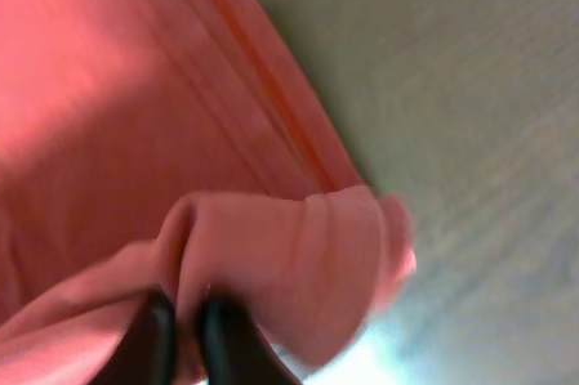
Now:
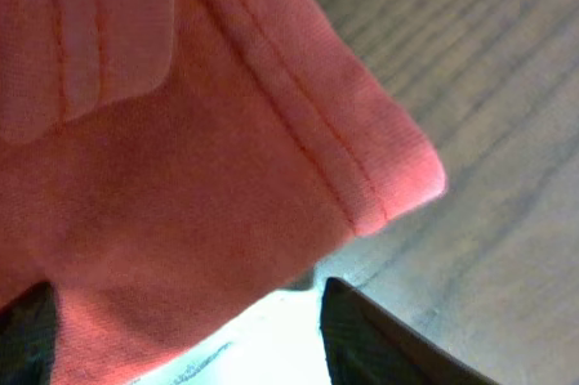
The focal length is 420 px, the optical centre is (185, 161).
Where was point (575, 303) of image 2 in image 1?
[506, 345]
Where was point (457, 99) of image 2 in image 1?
[434, 226]
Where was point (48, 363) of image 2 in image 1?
on the gripper
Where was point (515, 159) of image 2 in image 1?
[467, 260]
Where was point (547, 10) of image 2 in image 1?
[482, 188]
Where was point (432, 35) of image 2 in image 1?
[421, 195]
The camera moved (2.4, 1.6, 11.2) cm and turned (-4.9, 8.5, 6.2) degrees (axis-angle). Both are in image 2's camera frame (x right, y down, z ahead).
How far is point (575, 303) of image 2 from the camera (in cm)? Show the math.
In image 1: (506, 345)
Lens distortion: small
With the camera's turn undone = (506, 345) rotated by (4.9, -8.5, -6.2) degrees = (423, 261)
Disparity in x = 423 - 575 = -152 px
Pixels from centre = 423 - 185 = 238 px
Depth = (focal length × move right - pixels from centre × move ahead) / disparity = (420 × 2.4 - 238 × 11.2) / (-152) = (1008 - 2665.6) / (-152) = -1657.6 / (-152) = 10.9 cm
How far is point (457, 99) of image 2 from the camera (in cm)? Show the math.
In image 1: (434, 226)
Lens distortion: small
With the camera's turn undone = (434, 226) rotated by (4.9, -8.5, -6.2) degrees = (358, 164)
Disparity in x = 358 - 457 = -99 px
Pixels from centre = 358 - 185 = 173 px
Depth = (focal length × move right - pixels from centre × move ahead) / disparity = (420 × 2.4 - 173 × 11.2) / (-99) = (1008 - 1937.6) / (-99) = -929.6 / (-99) = 9.4 cm
